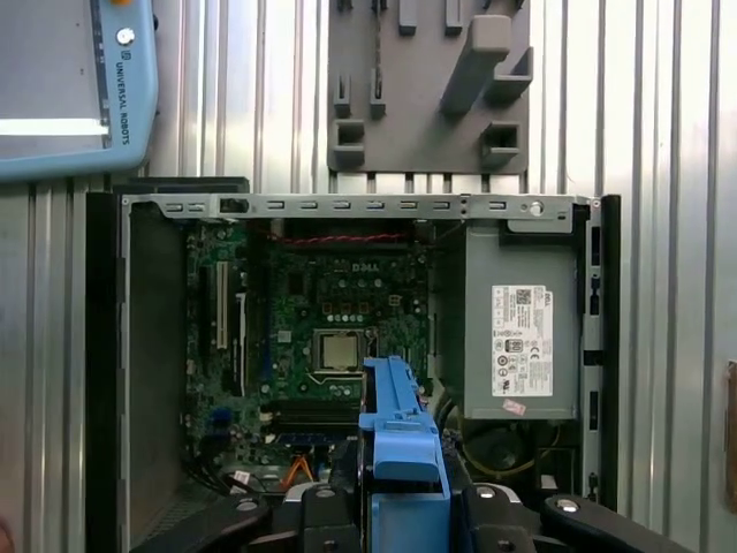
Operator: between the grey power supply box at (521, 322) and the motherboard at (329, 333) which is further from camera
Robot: The motherboard
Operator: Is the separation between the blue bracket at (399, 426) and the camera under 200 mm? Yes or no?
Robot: Yes
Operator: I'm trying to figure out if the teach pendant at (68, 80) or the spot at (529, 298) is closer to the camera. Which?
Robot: The spot at (529, 298)
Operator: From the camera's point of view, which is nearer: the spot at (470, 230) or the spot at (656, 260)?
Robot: The spot at (470, 230)
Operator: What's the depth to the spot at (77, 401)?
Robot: 478 mm
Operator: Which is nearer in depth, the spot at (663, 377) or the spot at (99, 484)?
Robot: The spot at (99, 484)
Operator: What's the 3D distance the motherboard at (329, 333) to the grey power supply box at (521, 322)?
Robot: 202 mm
